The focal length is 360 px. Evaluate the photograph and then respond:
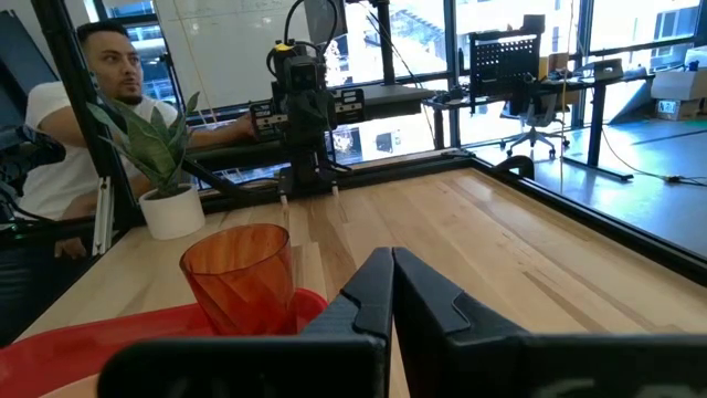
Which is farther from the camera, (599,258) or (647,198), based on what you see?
(647,198)

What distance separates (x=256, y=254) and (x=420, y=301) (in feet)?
0.95

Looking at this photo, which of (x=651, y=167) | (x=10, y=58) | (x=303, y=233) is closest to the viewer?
(x=303, y=233)

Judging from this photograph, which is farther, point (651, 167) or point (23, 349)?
point (651, 167)

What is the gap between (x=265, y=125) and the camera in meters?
0.56

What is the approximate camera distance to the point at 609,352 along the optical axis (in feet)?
0.12

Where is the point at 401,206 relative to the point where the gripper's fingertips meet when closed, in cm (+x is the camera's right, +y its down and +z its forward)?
(6.3, -0.9, 54.0)

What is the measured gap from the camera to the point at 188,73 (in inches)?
112.32

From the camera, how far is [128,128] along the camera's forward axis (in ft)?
1.92

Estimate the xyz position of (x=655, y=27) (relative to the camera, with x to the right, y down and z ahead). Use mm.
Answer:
(3093, -1822, 3748)

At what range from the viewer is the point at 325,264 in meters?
0.49

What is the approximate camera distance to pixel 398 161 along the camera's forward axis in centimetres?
86.6

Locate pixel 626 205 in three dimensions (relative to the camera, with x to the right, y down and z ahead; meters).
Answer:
(1.860, 0.030, 2.496)

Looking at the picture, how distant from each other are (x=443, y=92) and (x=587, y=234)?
2352mm

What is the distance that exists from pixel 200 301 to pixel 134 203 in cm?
53.2

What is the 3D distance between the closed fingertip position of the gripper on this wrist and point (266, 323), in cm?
21.7

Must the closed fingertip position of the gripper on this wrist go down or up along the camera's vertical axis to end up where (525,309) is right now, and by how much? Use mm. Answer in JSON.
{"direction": "down", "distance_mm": 90}

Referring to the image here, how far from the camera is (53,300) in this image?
0.48 metres

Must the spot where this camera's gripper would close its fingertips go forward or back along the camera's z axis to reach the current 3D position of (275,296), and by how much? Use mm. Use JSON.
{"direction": "forward", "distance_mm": 182}

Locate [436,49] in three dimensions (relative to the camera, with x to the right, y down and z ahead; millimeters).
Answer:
(746, -1483, 3516)

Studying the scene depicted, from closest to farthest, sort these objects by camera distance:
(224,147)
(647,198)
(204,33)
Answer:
(224,147)
(647,198)
(204,33)

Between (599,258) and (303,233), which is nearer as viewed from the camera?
(599,258)

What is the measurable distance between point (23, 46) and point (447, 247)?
3.14 metres

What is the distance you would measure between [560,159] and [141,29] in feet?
12.87

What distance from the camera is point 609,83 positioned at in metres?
2.56

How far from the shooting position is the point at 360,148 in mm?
3267

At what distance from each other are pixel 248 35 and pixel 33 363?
9.522 feet
